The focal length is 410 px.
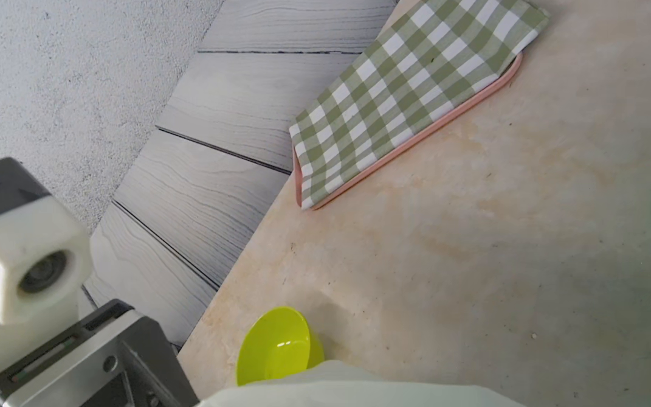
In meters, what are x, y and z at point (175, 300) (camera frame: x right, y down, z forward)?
(-0.264, 0.161, 0.675)

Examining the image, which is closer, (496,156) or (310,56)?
(496,156)

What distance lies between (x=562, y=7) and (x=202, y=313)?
0.619 meters

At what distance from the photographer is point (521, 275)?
0.379 m

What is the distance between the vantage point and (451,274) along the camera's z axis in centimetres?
41.5

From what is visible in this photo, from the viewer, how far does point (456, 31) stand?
0.570m

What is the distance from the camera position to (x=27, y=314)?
0.381 feet

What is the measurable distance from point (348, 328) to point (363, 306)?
0.027 m

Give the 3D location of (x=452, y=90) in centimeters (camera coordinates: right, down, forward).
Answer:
(13.2, -11.5, 52.0)

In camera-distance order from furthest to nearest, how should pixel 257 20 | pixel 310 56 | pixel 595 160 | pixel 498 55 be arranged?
pixel 310 56
pixel 257 20
pixel 498 55
pixel 595 160

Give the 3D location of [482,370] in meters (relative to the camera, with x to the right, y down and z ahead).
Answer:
(0.117, 0.124, 0.355)

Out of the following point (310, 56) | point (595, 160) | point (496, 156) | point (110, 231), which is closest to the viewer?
point (595, 160)

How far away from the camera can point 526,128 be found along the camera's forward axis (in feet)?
1.477

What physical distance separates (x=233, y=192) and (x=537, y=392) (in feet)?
1.608

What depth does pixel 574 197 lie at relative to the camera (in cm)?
38.9

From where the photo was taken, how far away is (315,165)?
634 millimetres

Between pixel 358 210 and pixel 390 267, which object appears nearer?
pixel 390 267

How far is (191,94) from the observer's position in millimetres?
621

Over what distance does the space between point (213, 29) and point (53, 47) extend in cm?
23.6

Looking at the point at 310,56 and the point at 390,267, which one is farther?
the point at 310,56

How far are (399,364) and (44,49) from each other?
0.567 m

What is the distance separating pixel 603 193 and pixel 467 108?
0.165m

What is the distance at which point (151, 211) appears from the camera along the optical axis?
620 mm
